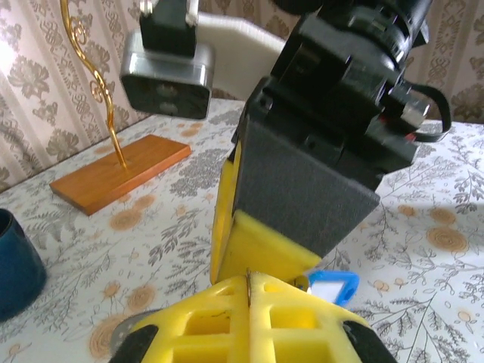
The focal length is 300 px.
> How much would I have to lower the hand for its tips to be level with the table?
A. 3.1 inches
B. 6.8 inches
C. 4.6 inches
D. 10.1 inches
B.
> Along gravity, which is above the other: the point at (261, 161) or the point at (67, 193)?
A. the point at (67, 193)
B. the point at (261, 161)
B.
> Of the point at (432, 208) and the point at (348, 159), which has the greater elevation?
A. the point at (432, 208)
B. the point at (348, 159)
B.
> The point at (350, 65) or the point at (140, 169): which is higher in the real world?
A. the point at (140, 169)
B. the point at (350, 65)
B.
